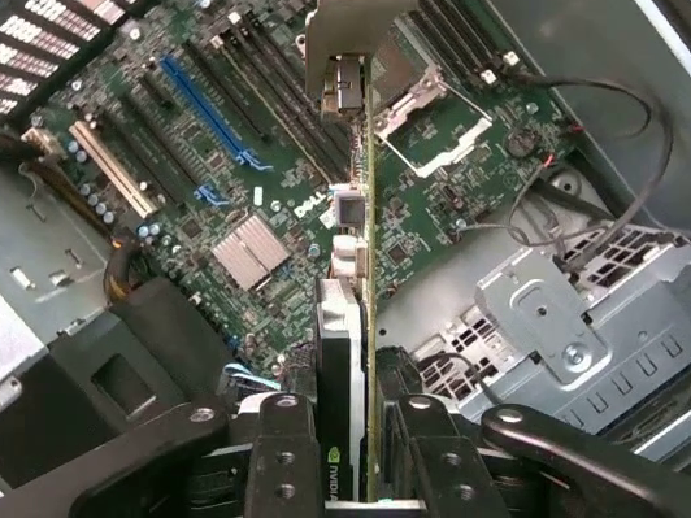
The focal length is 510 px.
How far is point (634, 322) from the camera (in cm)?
31.3
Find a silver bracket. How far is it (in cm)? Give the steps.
Location: (537, 307)
Opposite edges: (500, 267), (590, 368)
Span in pixels = sqrt((590 - 500)**2 + (368 - 267)**2) = 135 px
True span ~ 8.6 cm
Distance = focal length * true span / span in pixels = 510 * 8.6 / 135 = 32.5 cm
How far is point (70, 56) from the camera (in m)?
0.368
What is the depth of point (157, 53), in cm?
38.1
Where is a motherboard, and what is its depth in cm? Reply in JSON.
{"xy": [192, 140], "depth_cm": 38.6}
